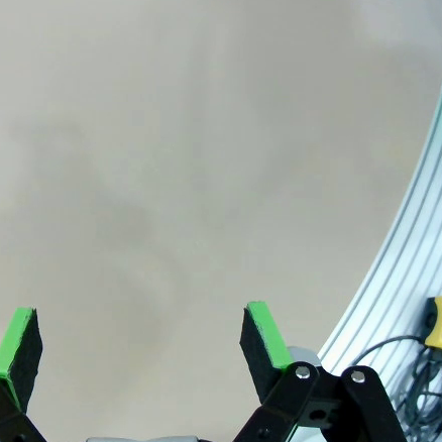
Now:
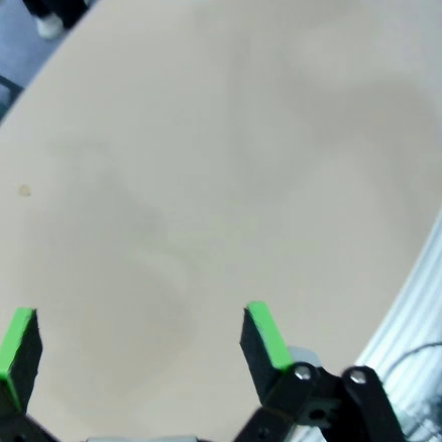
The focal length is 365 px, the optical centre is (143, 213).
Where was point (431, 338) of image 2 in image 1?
[396, 332]
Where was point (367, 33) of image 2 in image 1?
out of view
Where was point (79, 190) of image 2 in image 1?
out of view
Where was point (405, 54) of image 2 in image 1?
[362, 18]
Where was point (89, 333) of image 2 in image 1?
[0, 340]
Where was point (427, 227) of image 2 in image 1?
[390, 213]
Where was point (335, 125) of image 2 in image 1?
[278, 95]
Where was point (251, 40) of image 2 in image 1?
[180, 2]
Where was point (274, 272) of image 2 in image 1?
[206, 269]
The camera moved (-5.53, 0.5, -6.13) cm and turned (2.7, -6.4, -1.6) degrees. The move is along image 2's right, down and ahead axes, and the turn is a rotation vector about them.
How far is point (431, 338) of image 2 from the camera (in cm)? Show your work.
Match in image 1: (396, 332)
Lens distortion: too large to triangulate
Depth by eye ~ 47.0 cm
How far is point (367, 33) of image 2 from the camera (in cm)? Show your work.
Match in image 1: out of view, so can't triangulate
Depth by eye ~ 42.5 cm
